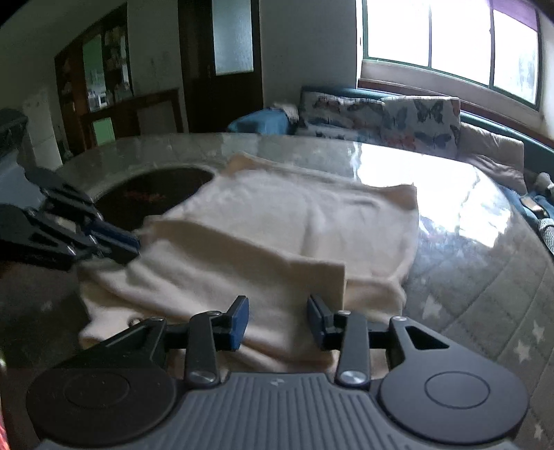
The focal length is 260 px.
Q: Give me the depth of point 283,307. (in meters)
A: About 0.18 meters
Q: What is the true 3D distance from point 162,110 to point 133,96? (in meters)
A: About 0.51 meters
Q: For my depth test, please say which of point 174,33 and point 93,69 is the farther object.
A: Point 93,69
